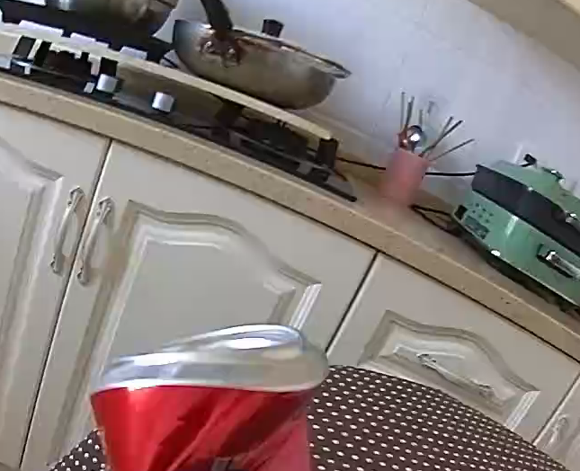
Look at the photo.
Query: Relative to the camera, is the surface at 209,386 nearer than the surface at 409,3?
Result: yes
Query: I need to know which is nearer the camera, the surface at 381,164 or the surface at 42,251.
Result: surface at 42,251
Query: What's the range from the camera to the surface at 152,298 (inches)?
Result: 31.9
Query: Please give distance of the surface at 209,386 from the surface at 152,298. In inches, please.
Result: 28.6
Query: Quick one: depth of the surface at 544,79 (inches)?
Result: 48.8
